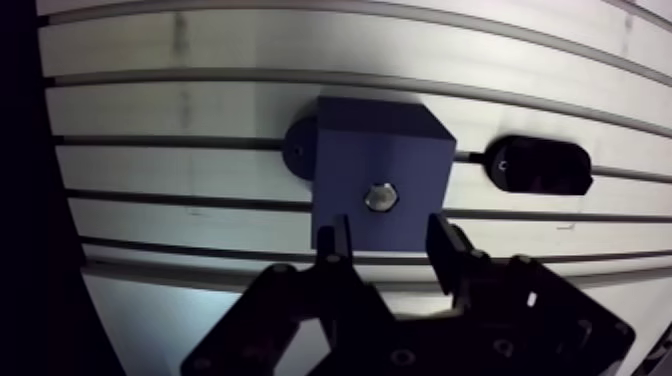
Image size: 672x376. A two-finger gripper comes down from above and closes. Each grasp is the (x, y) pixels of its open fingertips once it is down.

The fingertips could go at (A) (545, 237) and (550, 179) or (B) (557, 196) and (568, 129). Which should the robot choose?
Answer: B

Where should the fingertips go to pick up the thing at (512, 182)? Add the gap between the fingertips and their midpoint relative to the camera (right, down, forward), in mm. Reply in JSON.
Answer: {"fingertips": [[535, 200], [549, 125]], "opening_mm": 66, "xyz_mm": [176, -22, 269]}

